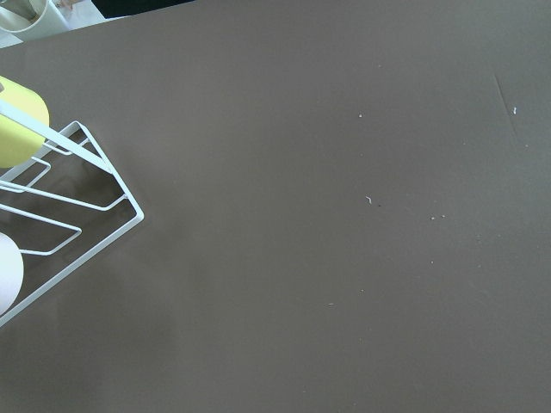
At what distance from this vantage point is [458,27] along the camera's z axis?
41.4 centimetres

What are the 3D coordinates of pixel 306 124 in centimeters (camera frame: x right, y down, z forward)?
(3.2, -8.7, 41.2)

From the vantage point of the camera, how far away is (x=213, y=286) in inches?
15.31

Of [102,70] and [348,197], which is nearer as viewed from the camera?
[348,197]

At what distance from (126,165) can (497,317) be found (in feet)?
1.28

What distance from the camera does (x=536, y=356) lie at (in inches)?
13.53

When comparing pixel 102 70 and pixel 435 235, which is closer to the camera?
pixel 435 235

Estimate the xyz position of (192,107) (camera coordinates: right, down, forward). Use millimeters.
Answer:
(-90, -109, 431)

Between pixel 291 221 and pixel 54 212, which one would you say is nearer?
pixel 291 221

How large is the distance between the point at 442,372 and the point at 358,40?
33.6 centimetres

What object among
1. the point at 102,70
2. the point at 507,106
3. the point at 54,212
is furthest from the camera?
the point at 102,70

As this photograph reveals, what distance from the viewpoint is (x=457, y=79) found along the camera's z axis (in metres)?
0.40

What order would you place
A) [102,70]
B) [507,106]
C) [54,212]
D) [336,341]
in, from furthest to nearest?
[102,70]
[54,212]
[507,106]
[336,341]

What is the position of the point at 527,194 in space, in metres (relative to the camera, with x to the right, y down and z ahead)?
(0.234, -0.014, 0.372)

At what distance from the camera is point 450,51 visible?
410mm

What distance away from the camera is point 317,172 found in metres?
0.40

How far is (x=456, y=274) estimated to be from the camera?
365 millimetres

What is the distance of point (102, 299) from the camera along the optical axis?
0.40m

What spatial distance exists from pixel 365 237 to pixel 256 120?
16.3 centimetres

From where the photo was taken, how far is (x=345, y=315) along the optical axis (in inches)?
14.54

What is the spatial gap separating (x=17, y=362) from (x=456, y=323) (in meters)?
0.42

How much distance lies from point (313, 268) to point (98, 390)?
0.24 m

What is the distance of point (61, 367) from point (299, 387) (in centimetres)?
23.2
